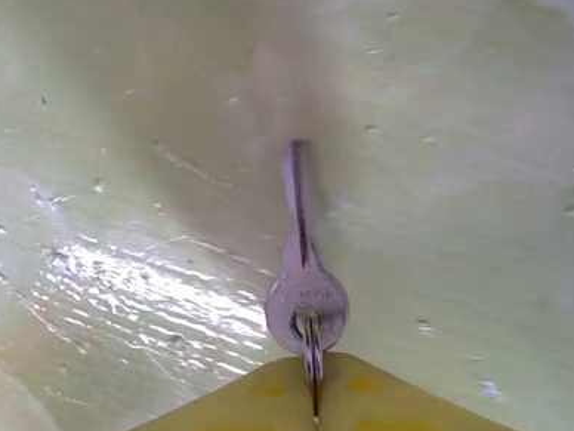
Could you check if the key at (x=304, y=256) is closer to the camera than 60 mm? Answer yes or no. no
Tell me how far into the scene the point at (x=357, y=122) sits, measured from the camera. 95 mm
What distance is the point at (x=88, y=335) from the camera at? 112 mm
